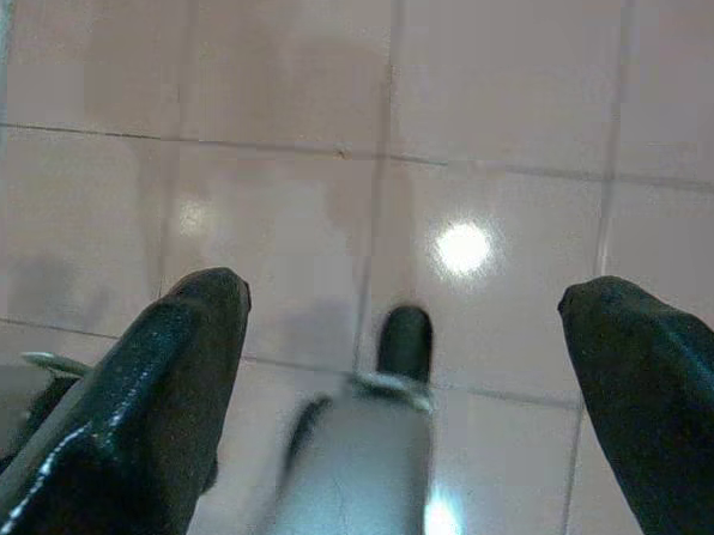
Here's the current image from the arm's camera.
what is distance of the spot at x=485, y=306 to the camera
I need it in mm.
Around 628 mm
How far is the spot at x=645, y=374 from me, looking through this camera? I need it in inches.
Around 2.9 in
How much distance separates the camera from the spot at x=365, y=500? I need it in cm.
Around 16.8 cm
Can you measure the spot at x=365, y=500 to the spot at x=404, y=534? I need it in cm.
Around 1.7 cm
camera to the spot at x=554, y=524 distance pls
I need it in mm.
Around 610 mm
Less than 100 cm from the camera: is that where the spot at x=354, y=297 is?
Yes
